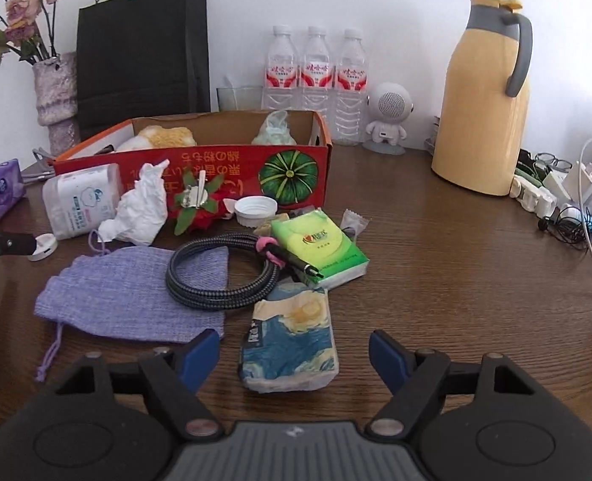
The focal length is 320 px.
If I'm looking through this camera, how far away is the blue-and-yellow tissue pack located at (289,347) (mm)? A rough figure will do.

Close to 153 mm.

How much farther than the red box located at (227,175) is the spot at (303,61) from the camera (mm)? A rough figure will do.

It's 192 mm deeper.

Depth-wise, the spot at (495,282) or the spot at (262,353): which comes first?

It looks like the spot at (262,353) is nearer.

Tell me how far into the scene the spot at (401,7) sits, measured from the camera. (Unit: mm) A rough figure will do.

455 mm, roughly.

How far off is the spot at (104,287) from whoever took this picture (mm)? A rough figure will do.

It's roughly 203 mm from the lens.

